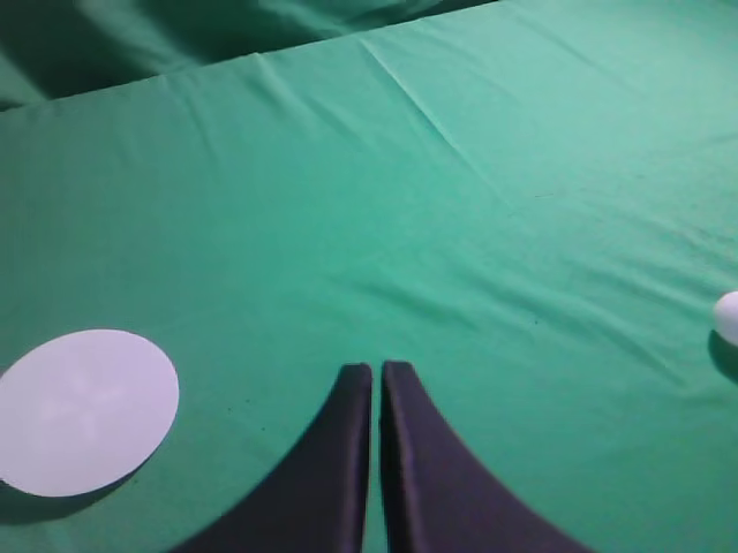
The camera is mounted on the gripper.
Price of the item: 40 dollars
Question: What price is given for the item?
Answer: 40 dollars

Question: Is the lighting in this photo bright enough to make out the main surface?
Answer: Yes, the main surface is clearly lit, though the bottom centre is darker.

Question: the depth at the white round plate at <84, 409>?
Answer: 12.4 inches, roughly.

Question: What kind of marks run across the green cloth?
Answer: Creases and wrinkles

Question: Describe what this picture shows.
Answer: A pale round plate lies on a wrinkled green cloth, with a small white object at the right edge and dark gripper fingers at the bottom.

Question: What's the distance between pixel <195, 445> and the white round plate at <84, 409>?
Answer: roughly 2.6 inches

